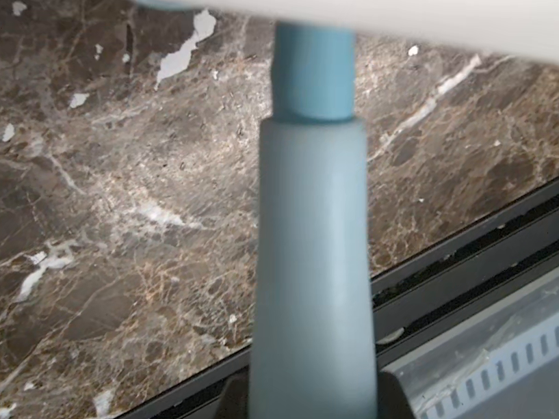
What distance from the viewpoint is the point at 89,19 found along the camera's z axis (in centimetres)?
15.5

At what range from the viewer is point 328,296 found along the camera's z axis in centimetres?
7.0

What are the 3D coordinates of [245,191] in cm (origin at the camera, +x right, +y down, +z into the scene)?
(-1.4, -0.9, 20.1)

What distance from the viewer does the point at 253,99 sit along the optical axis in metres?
0.183

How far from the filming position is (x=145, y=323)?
21.9 cm

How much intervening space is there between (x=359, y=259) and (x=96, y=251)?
0.500ft

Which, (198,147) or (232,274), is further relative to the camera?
(232,274)

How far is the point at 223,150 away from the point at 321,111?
129mm

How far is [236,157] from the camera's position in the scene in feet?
0.633

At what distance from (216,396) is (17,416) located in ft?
0.288

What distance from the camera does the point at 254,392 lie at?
7.9 centimetres

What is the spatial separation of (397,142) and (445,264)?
8.3 cm

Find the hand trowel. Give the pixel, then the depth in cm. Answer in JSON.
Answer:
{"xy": [309, 269], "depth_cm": 6.9}

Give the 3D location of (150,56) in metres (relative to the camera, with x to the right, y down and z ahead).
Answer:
(-0.047, -0.053, 0.165)

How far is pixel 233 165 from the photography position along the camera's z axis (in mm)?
194

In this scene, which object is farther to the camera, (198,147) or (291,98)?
(198,147)

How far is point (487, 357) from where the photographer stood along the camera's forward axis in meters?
0.289

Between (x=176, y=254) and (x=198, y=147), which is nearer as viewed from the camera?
(x=198, y=147)
